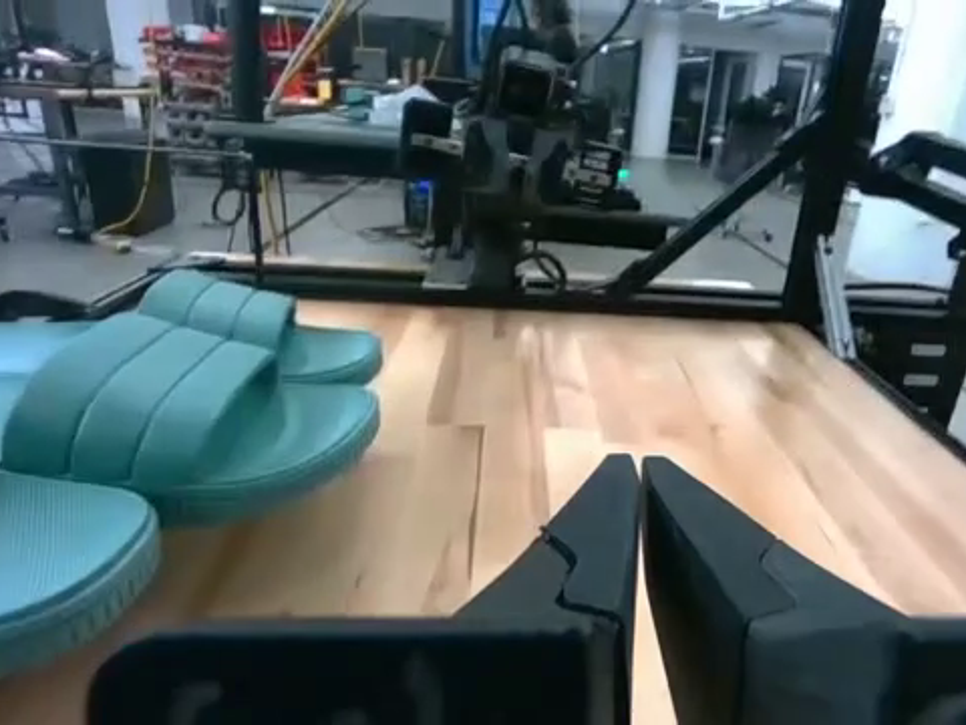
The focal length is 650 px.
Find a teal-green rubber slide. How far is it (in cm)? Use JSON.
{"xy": [43, 544], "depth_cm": 23.4}
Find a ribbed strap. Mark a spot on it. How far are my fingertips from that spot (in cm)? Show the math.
Where the fingertips would meet: at (640, 484), depth ≈ 11.0 cm
Ribbed strap: at (222, 309), depth ≈ 35.3 cm
Ahead = object depth - fingertip depth = 35.3 - 11.0 = 24.3 cm
Right of the fingertips ≈ -20.5 cm
Down from the fingertips ≈ -5.2 cm
Distance = sqrt(ahead^2 + right^2 + down^2) = sqrt(24.3^2 + (-20.5)^2 + (-5.2)^2) = 32.2 cm
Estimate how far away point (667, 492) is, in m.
0.089
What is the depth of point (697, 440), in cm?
46.5
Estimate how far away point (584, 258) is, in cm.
78.7
